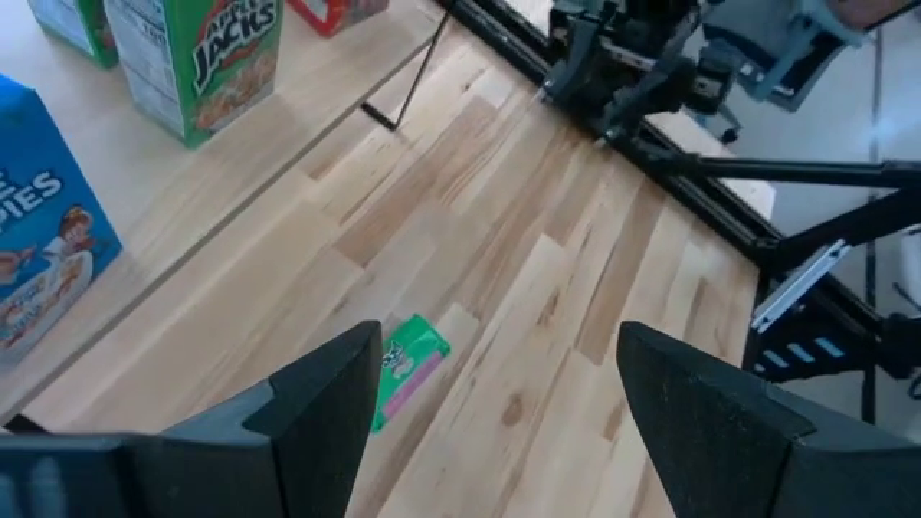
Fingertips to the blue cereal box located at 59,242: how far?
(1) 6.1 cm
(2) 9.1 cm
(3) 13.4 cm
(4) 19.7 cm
4
